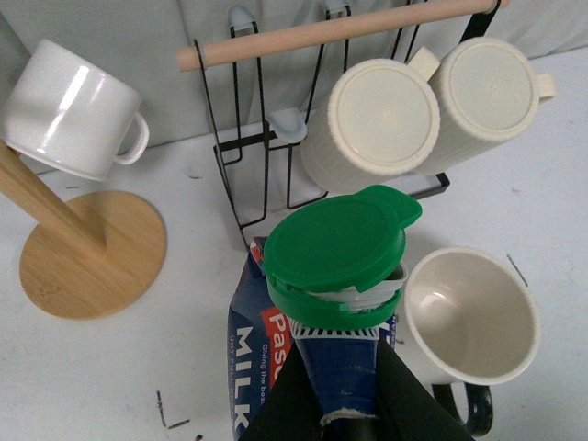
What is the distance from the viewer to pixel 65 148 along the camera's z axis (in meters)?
0.223

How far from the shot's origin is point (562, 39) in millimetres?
461

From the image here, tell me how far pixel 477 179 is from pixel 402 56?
16.1cm

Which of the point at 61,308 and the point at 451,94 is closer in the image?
the point at 451,94

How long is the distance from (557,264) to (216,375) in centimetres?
34.5

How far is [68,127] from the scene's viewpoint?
0.221 meters

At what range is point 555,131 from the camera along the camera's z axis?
444 mm

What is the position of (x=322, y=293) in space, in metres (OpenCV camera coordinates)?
(0.005, 0.013, 0.069)

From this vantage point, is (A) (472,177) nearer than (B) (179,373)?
No

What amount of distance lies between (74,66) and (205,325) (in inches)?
8.41

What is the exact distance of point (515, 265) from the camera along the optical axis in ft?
1.189

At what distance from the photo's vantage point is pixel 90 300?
309 mm

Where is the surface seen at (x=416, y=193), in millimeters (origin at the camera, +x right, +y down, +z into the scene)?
(128, -34, 384)

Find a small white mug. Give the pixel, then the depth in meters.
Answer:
(74,105), 0.219 meters

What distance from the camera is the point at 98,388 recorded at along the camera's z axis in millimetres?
290

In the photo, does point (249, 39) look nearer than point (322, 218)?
No

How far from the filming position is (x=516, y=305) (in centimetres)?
26.0

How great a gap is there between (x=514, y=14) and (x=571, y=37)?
0.150 meters
